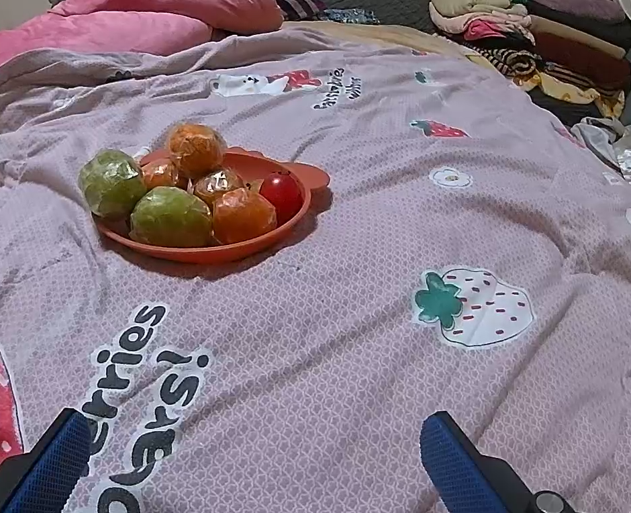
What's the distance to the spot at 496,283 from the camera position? It's 22.6 cm away.
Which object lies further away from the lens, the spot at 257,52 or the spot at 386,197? The spot at 257,52 is more distant.
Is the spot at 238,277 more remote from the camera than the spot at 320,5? nope
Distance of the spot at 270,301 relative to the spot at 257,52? 62.3 cm or so.
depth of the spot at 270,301 Close to 20.9 cm.
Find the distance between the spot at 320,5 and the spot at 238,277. That's roughly 178.6 cm.
